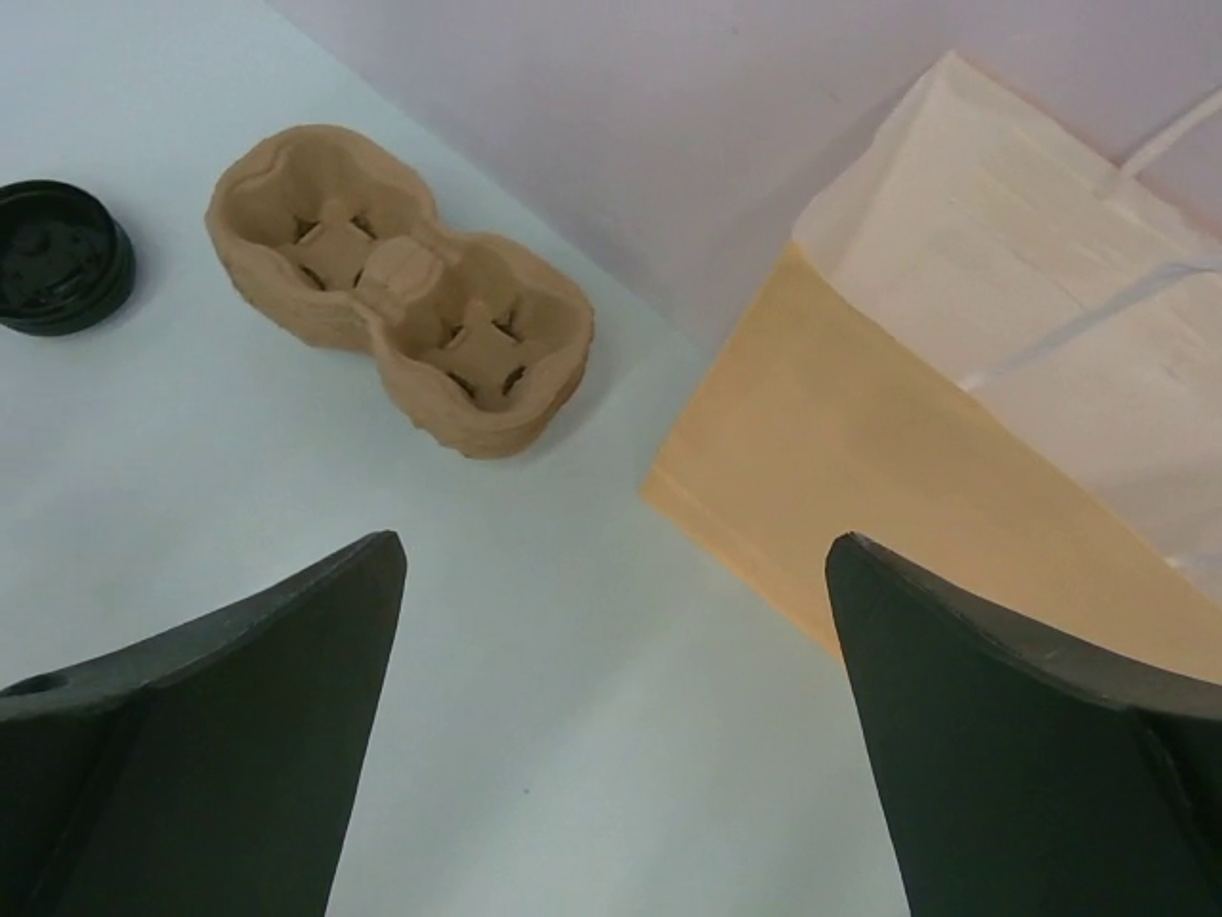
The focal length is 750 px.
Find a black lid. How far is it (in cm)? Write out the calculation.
Position in the image: (65, 253)
Opposite edges: (67, 186), (67, 333)
Span in the image = 333 − 186 = 147 px
True span ≈ 9.0 cm
Depth = focal length × true span ÷ span in the image = 750 × 9.0 ÷ 147 = 45.9 cm
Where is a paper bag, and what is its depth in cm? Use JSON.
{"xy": [1066, 383], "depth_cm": 33.9}
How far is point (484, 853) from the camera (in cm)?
39.5
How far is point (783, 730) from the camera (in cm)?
43.8
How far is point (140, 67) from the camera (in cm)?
52.5
